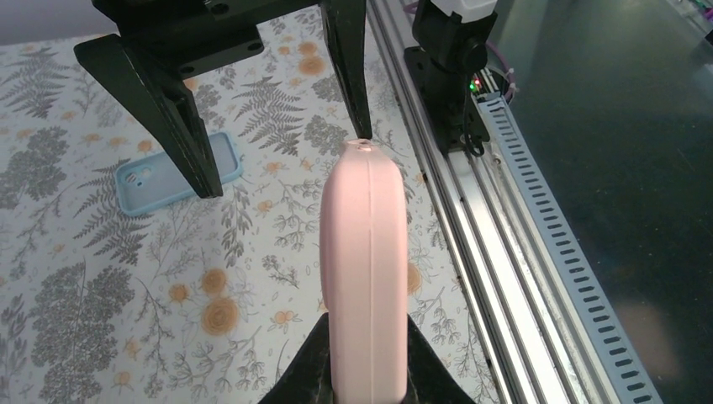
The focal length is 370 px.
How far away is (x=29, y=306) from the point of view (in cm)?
39.1

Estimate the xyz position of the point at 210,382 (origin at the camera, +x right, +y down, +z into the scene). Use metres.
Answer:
(-0.146, 0.180, 0.358)

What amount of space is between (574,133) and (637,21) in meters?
0.298

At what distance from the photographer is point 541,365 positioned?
365 mm

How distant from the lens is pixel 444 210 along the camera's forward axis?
45.1 cm

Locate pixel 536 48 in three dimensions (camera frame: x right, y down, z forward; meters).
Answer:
(0.289, -0.246, 0.583)

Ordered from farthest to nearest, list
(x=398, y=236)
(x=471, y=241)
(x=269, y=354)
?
(x=471, y=241) → (x=269, y=354) → (x=398, y=236)

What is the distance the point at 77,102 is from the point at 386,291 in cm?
64.5

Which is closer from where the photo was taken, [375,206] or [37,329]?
[375,206]

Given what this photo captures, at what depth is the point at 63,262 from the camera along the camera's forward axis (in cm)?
41.5

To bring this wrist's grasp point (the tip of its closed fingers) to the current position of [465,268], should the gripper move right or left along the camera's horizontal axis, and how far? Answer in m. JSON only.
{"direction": "right", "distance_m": 0.121}

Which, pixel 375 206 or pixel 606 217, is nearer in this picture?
pixel 375 206

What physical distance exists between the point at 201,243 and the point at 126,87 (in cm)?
30.5

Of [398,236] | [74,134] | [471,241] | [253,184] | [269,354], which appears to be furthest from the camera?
[74,134]

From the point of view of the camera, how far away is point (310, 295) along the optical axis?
0.400 meters

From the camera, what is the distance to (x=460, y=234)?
437 millimetres

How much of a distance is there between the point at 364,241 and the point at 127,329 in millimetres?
423

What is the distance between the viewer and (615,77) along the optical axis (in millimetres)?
553

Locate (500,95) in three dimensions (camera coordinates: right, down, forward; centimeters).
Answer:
(21.0, -15.5, 53.2)

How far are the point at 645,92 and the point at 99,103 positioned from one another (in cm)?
80.7

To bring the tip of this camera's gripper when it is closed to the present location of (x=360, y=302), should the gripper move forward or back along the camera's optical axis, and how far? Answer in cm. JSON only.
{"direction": "back", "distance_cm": 3.3}

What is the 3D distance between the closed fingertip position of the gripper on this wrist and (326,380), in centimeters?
3.0

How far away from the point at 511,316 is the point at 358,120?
313 millimetres

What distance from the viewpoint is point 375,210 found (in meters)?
0.062

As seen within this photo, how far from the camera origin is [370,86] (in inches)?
21.51

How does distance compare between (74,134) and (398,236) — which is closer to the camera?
(398,236)

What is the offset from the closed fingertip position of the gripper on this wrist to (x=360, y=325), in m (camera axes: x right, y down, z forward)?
(-0.001, -0.013, -0.033)
